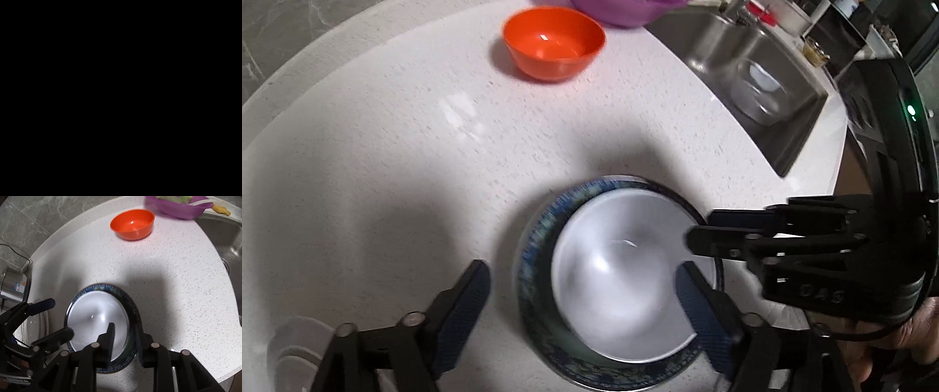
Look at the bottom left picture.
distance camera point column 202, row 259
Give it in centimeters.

Roughly 17.0 cm.

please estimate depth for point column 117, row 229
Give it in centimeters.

It's 23.8 cm away.

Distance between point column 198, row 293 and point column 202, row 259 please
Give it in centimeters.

They're about 8.9 cm apart.

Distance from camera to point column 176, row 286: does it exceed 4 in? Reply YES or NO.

YES

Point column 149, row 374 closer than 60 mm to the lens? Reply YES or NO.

NO

